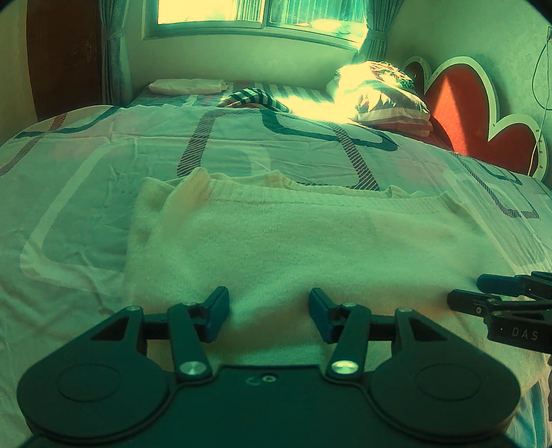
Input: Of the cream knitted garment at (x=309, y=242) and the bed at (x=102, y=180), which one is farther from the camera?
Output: The bed.
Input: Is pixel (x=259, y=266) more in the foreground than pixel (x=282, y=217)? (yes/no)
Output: Yes.
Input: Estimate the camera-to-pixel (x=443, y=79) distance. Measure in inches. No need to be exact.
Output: 46 inches.
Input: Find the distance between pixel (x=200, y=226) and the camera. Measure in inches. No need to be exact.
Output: 8 inches.
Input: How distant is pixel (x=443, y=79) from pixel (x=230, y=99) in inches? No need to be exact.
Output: 55 inches.
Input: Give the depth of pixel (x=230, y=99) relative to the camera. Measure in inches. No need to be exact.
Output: 35 inches.
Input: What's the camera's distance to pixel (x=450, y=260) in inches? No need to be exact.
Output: 8 inches.
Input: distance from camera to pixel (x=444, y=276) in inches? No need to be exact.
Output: 8 inches.
